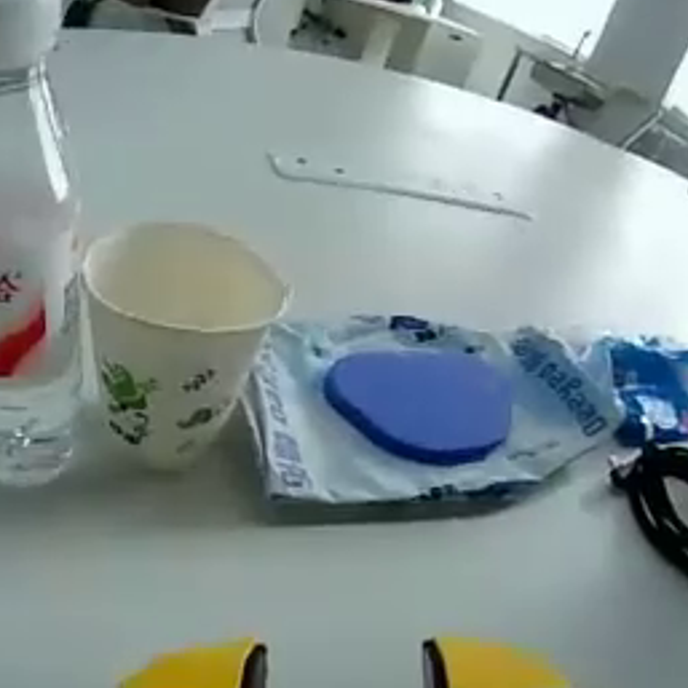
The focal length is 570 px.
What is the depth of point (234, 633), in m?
0.186
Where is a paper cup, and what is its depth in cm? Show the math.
Location: (183, 301)
Opposite edges: (110, 430), (210, 231)
Apparent size = √((210 - 110)² + (430 - 231)²) = 223 px
True size ≈ 8.7 cm
Distance = focal length · true size / apparent size = 570 · 8.7 / 223 = 22.2 cm
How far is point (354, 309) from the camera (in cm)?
34.7
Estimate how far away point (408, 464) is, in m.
0.261
